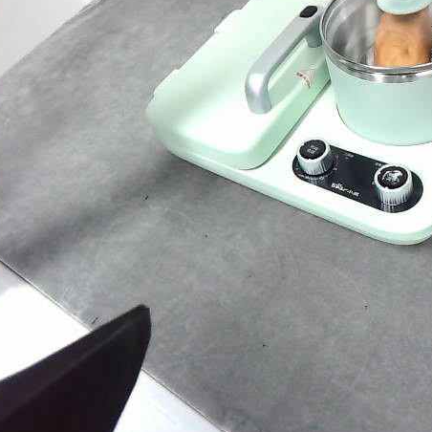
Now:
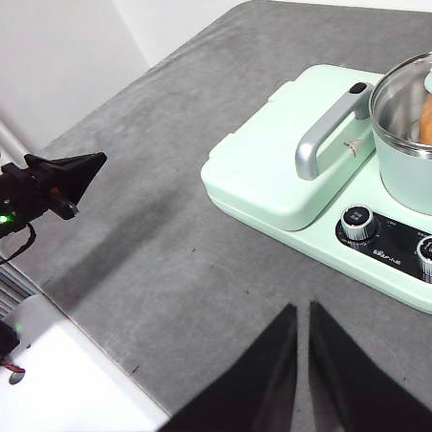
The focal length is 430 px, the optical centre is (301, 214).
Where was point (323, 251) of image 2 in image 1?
[281, 189]
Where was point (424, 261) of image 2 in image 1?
[382, 190]
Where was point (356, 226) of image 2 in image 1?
[313, 160]
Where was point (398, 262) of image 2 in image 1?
[356, 193]
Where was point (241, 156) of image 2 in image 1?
[188, 93]
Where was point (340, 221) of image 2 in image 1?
[297, 156]
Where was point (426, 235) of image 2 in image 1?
[383, 165]
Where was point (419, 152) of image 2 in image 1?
[374, 75]
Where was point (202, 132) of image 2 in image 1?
[146, 72]
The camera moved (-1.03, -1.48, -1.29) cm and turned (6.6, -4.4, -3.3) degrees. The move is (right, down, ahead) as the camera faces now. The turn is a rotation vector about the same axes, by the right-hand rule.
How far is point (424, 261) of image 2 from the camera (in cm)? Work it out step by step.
Match in image 1: (382, 190)
Lens distortion: small
With the camera's turn undone = (382, 190) rotated by (-6.6, 4.4, 3.3) degrees = (417, 245)
Shift in y = 245 - 261 = -16 px
Pixels from centre = 245 - 214 = 31 px
Depth = (focal length * move down - pixels from centre * move ahead) / shift = (430 * (-1.48) - 31 * (-1.29)) / (-16) = (-636.4 - (-39.99)) / (-16) = -596.41 / (-16) = 37.3 cm
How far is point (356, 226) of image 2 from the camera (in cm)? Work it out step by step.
Match in image 1: (313, 160)
Lens distortion: small
With the camera's turn undone = (313, 160) rotated by (-6.6, 4.4, 3.3) degrees = (348, 211)
Shift in y = 211 - 226 = -15 px
Pixels from centre = 211 - 214 = -3 px
Depth = (focal length * move down - pixels from centre * move ahead) / shift = (430 * (-1.48) - (-3) * (-1.29)) / (-15) = (-636.4 - 3.87) / (-15) = -640.27 / (-15) = 42.7 cm
